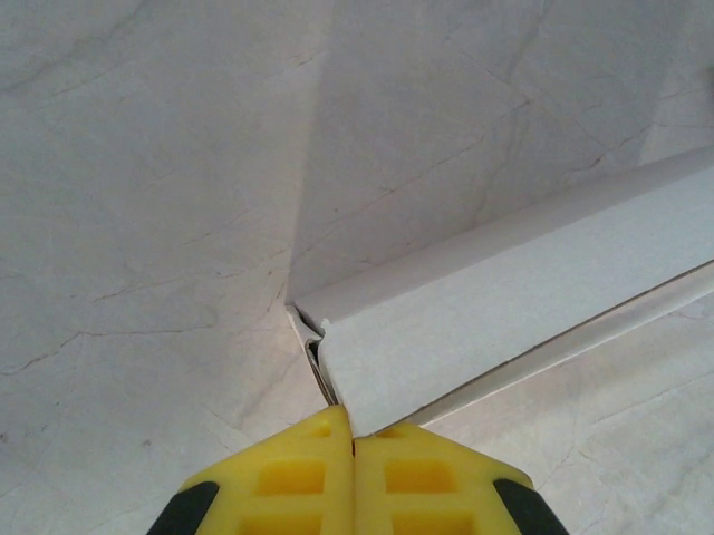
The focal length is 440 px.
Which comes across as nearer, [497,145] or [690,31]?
[497,145]

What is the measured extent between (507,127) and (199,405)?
0.219m

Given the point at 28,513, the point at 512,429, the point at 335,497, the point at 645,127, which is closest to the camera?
the point at 335,497

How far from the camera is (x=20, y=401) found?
0.646ft

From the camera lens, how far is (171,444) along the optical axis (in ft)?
0.682

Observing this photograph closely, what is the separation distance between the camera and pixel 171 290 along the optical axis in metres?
0.210

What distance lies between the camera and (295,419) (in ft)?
0.717

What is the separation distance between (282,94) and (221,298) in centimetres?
10.8

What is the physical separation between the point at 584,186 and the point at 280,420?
8.36 inches

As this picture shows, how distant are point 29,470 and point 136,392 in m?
0.056

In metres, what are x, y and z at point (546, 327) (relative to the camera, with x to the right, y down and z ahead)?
(0.045, 0.014, 0.101)

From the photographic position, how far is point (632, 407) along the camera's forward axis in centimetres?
25.3

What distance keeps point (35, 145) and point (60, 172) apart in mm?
16

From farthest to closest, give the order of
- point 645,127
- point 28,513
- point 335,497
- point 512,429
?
point 645,127, point 512,429, point 28,513, point 335,497

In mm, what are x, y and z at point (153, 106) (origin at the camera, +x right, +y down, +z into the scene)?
(-96, -79, 211)

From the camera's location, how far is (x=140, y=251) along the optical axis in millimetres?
208

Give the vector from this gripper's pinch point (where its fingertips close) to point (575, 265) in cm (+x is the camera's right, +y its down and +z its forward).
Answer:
(5.6, -3.6, 1.7)

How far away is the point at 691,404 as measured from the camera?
0.260 meters

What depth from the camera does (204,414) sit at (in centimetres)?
21.1

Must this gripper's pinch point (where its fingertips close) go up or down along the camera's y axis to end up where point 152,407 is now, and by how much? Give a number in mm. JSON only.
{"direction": "down", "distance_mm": 31}

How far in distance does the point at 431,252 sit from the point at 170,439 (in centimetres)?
15.7

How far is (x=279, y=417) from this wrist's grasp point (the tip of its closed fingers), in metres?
0.135

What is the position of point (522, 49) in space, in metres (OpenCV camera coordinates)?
(0.098, -0.125, 0.248)

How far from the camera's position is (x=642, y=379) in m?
0.255

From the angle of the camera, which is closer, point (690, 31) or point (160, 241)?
point (160, 241)

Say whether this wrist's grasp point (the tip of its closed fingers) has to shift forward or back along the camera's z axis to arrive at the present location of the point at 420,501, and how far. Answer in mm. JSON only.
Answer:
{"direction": "back", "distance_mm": 33}

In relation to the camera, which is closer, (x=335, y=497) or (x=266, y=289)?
(x=335, y=497)
